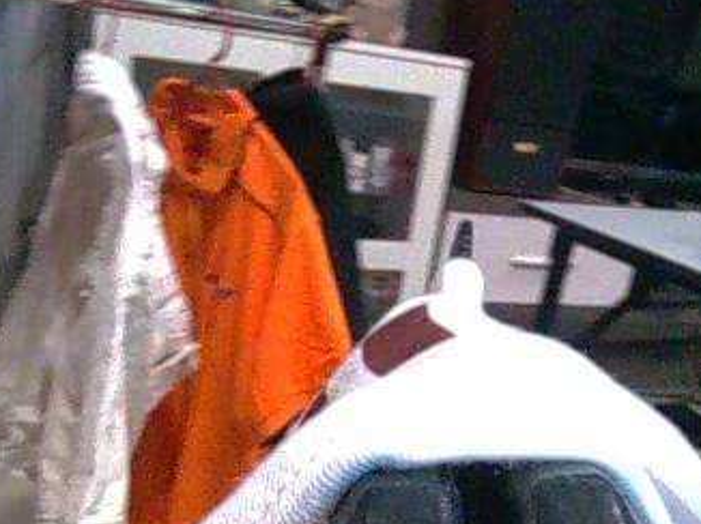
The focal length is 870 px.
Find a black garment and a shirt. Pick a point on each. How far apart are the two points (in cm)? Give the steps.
Black garment: at (291, 106), depth ≈ 100.1 cm
Shirt: at (91, 346), depth ≈ 82.9 cm
Difference across the image ≈ 32.9 cm
Depth difference = 100.1 − 82.9 = 17.2 cm
Total distance = √(difference across the image² + depth difference²) = √(32.9² + 17.2²) = 37.1 cm
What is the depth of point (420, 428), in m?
0.082
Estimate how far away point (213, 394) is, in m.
0.933
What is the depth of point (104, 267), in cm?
83.6
